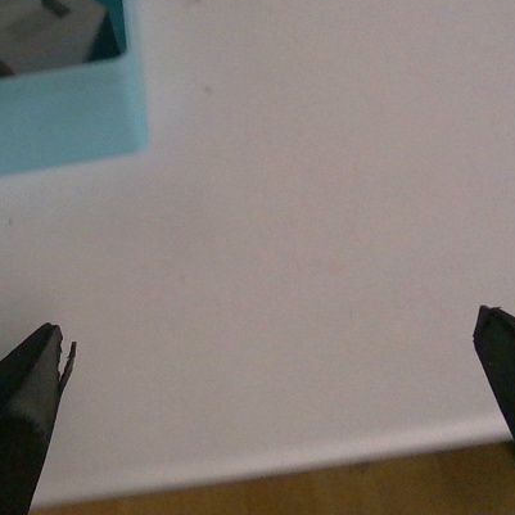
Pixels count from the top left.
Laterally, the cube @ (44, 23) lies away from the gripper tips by 138 millimeters to the left.
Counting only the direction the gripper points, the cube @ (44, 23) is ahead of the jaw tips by 351 millimeters.
